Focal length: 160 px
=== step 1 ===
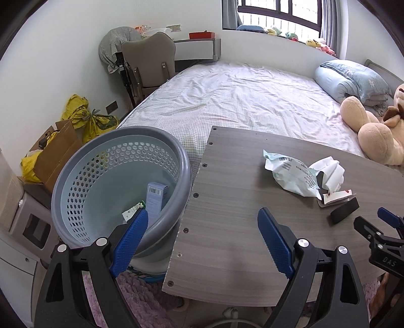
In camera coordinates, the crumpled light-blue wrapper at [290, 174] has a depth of 202 millimetres.
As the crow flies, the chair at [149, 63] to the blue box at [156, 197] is 1145 millimetres.
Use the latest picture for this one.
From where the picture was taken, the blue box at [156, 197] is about 354 millimetres away.
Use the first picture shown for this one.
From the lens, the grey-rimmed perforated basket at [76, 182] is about 248 millimetres away.
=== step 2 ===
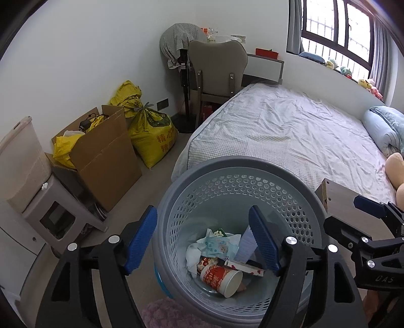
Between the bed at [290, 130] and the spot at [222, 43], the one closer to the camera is the bed at [290, 130].
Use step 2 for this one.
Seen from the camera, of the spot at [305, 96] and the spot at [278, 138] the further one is the spot at [305, 96].
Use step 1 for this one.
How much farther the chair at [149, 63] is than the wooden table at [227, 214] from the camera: 760 millimetres.
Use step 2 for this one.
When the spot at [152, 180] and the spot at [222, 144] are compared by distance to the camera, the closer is the spot at [222, 144].
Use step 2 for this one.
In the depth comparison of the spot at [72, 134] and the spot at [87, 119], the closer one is the spot at [72, 134].
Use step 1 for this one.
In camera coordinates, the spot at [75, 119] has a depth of 819 millimetres.
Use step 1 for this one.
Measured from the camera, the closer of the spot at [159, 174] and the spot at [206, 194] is the spot at [206, 194].
